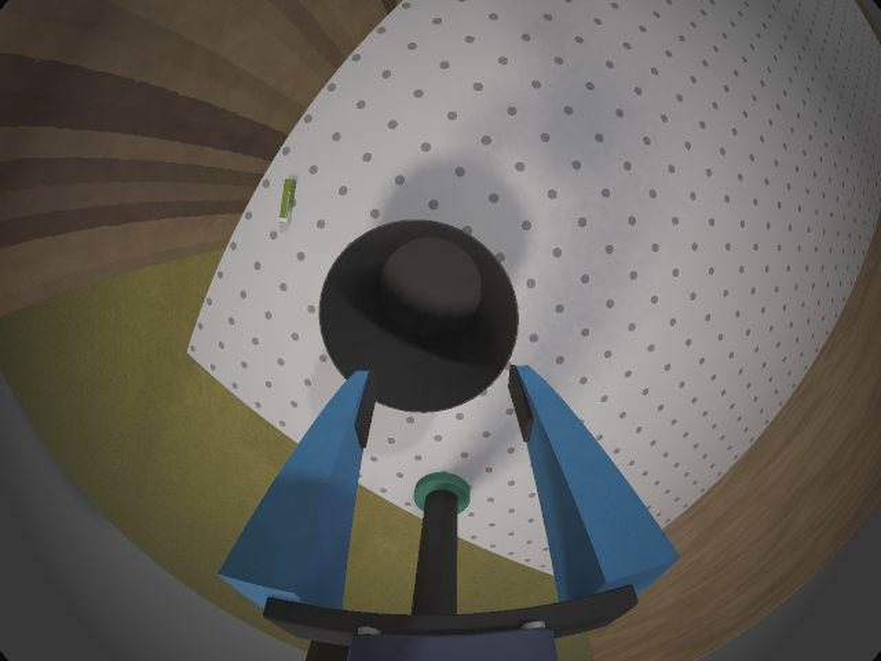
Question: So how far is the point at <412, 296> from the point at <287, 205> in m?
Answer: approx. 0.19 m

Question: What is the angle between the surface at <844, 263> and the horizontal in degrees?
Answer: approx. 0°

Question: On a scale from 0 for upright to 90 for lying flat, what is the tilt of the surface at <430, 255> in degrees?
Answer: approx. 90°

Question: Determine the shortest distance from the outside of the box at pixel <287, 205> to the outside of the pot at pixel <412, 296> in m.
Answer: approx. 0.13 m

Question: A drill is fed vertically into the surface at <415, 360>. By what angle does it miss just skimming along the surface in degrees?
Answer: approx. 10°

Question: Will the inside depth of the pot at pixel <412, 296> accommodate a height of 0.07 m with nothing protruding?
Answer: yes

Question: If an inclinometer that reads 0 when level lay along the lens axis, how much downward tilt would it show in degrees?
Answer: approx. 71°

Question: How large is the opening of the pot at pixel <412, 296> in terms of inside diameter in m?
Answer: approx. 0.16 m

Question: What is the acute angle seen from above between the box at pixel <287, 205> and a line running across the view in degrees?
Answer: approx. 79°

